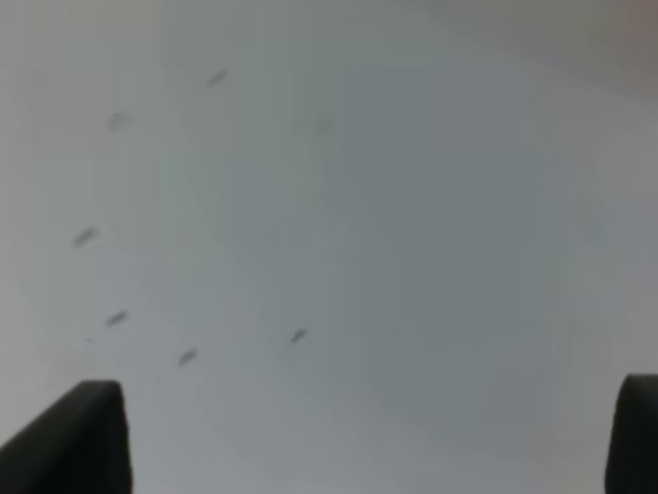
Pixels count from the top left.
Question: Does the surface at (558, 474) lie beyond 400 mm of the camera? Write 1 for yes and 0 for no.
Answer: 0

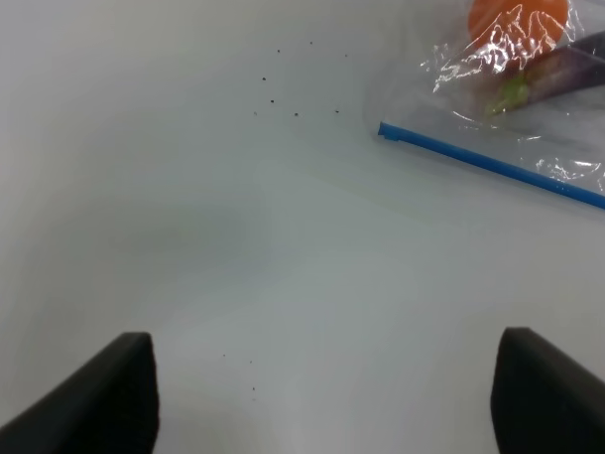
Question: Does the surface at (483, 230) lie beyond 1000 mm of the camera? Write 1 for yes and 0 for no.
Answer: 0

